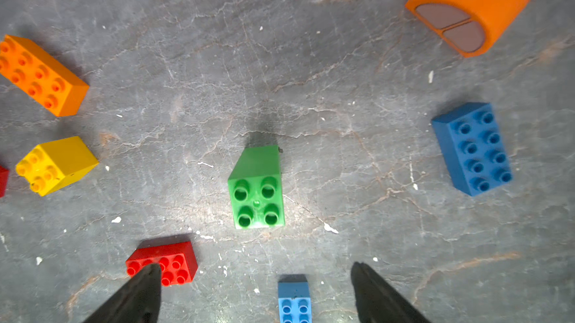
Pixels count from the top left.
Operator: how far r the fingers from the long light blue brick at 294,314
Robot: 16.4 cm
Operator: Teleop check: in the wrist view, should I jog up or down to line up with the dark blue brick at 473,148, and how far?
Robot: up: 1.3 cm
Operator: With respect to the gripper, is the red brick at 167,263 located on the left or on the right?
Robot: left
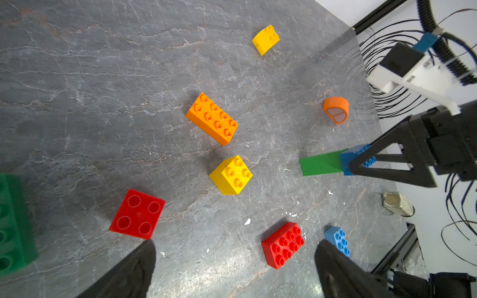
Operator: how far r the fingers from the flat red plate at 138,214
Robot: 9.0 cm
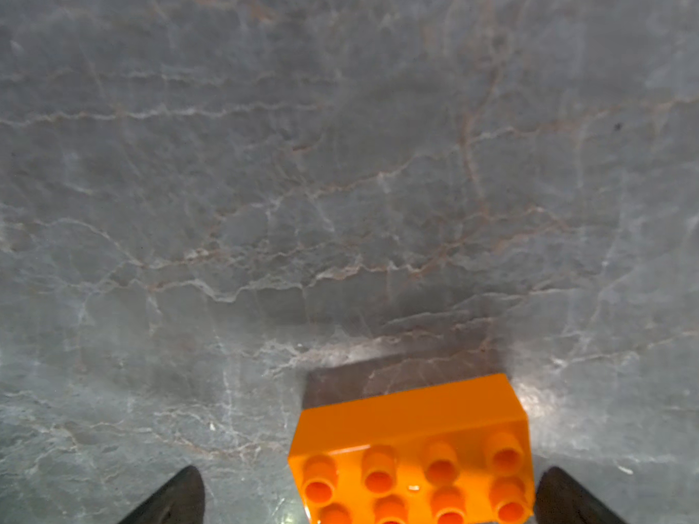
Operator: how far r the fingers from the orange eight-stud lego brick at 411,463
Robot: 1.4 cm
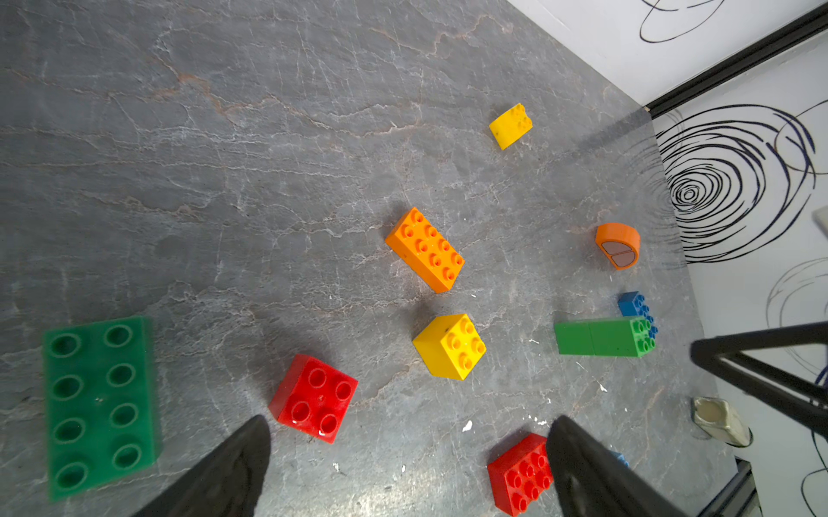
Operator: how far r the fingers from the small red brick at 313,398
Robot: 7.4 cm
